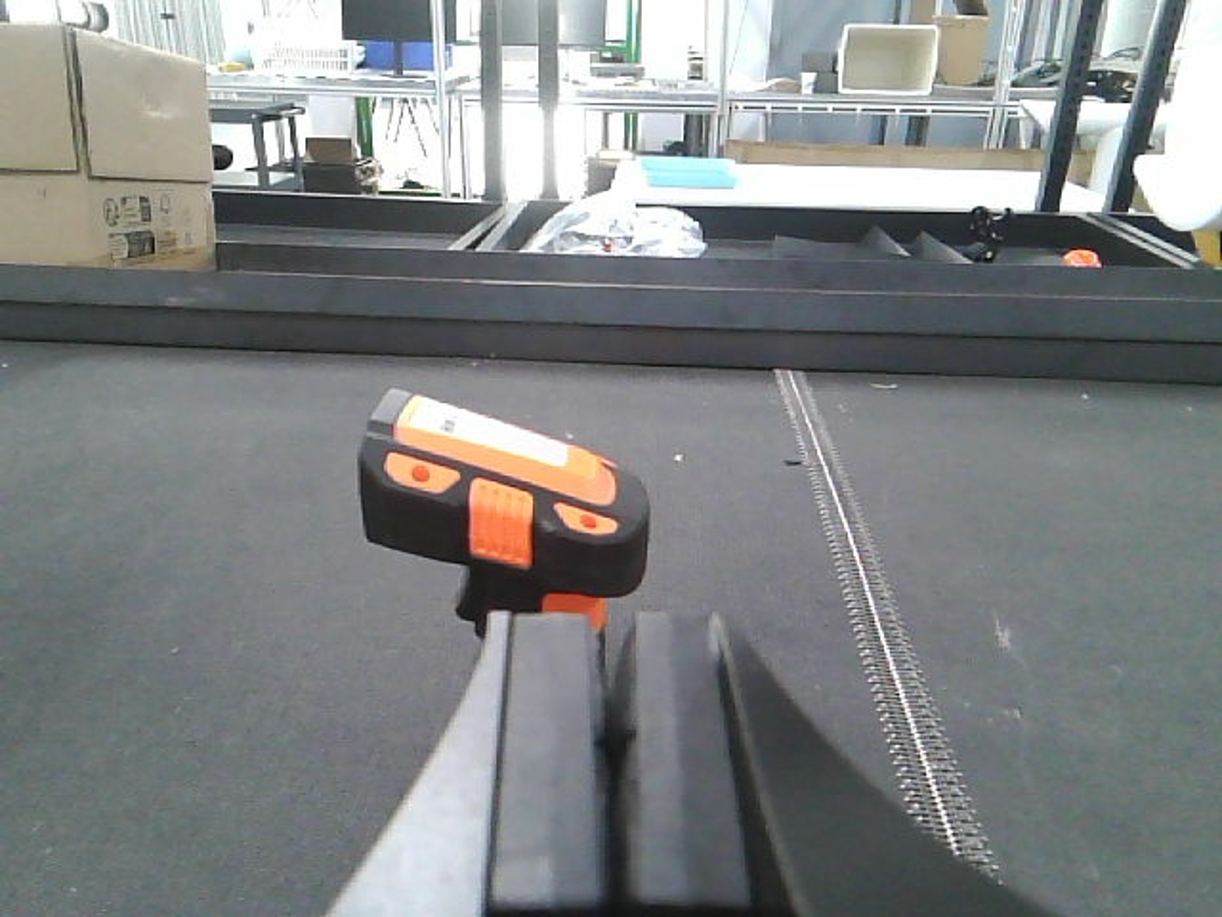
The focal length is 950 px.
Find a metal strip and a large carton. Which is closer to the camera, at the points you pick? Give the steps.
Metal strip: pixel (940, 807), depth ≈ 41.1 cm
Large carton: pixel (104, 115), depth ≈ 95.0 cm
Comparison: 41.1 < 95.0
Closer to the camera: metal strip
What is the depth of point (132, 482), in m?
0.684
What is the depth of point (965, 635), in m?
0.525
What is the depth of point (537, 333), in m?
0.930
